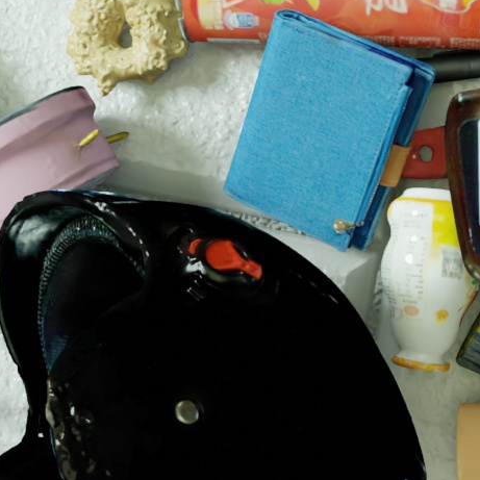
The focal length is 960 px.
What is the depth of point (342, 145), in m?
0.576
